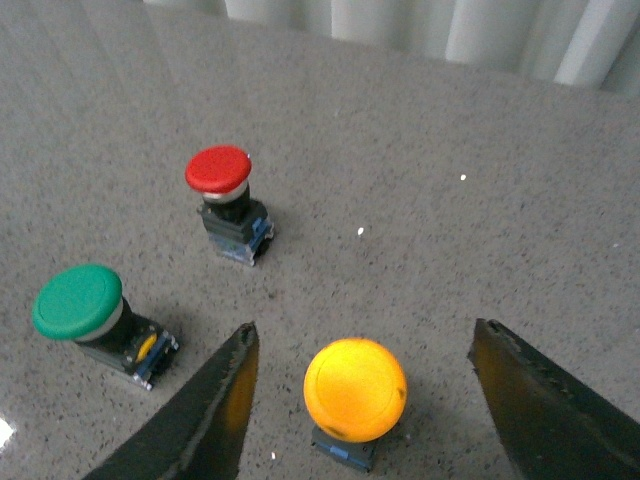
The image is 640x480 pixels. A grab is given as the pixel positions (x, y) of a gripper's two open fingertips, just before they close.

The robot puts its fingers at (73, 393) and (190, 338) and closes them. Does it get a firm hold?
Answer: No

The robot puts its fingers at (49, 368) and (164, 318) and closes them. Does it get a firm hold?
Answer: Yes

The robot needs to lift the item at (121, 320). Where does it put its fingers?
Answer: [[53, 375], [156, 286]]

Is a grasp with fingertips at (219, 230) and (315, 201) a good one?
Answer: No

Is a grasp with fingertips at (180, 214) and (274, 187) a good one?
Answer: Yes

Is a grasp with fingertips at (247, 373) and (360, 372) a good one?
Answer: No

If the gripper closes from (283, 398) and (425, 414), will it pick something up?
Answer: Yes

